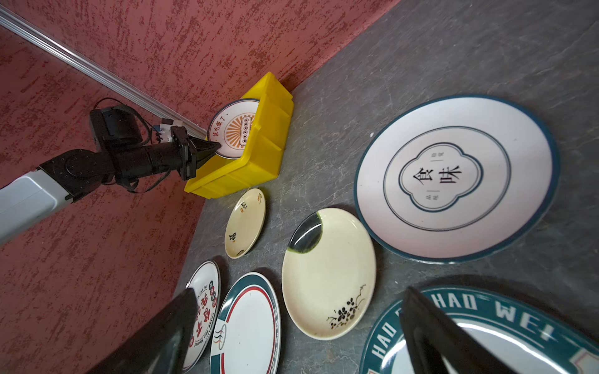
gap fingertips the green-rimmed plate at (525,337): 17 cm
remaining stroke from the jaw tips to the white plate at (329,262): 15 cm
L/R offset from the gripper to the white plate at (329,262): right by 5 cm
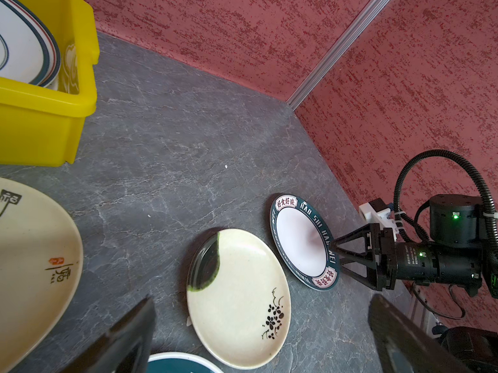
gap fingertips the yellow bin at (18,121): 23 cm
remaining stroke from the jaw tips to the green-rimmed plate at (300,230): 29 cm
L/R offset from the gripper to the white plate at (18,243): left by 20 cm
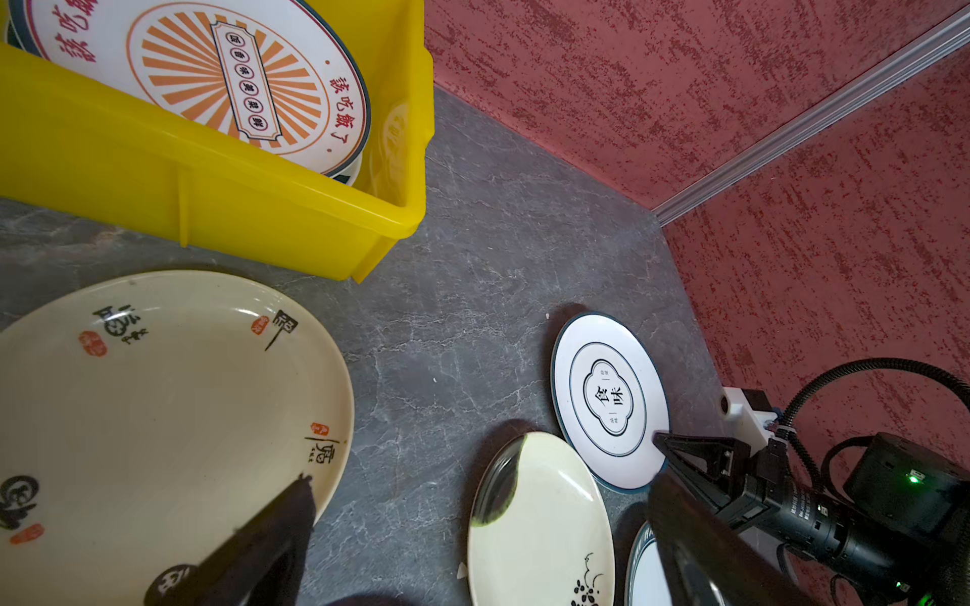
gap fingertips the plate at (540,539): 23 cm
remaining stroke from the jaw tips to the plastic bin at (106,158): 9 cm
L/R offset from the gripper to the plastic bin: left by 16 cm
